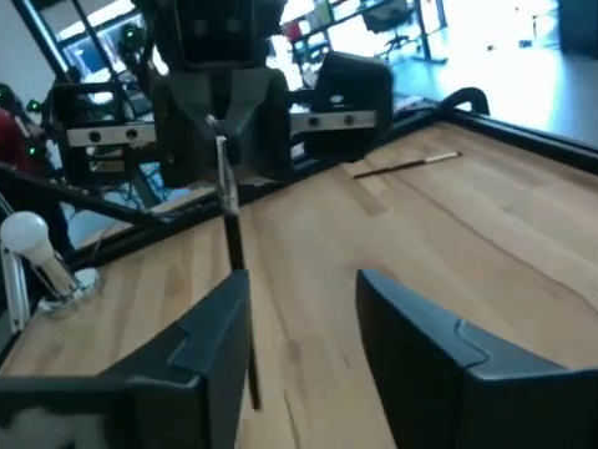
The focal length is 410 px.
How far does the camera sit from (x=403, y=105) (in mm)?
771

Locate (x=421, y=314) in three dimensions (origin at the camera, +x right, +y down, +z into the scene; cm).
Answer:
(2.3, 1.7, 7.9)

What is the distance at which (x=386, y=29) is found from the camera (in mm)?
4451

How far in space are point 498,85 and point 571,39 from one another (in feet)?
1.820

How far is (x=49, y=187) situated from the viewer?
0.598m

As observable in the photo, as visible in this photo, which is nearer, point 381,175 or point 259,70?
point 259,70

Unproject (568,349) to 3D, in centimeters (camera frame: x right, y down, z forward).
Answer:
(17.6, 8.2, 27.5)

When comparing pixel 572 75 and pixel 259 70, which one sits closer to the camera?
pixel 259 70

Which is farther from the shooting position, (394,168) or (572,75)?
(572,75)

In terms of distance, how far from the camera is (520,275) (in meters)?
0.344

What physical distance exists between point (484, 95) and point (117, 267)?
0.645 metres

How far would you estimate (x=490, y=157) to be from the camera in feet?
1.718

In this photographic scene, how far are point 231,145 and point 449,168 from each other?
434mm

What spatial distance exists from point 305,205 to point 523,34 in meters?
4.157

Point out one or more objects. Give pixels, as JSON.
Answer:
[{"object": "thin dark stick", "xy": [237, 255]}]

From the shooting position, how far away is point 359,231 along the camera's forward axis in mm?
483

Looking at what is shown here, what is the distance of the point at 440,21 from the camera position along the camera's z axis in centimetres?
449.8

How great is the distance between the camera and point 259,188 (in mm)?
669
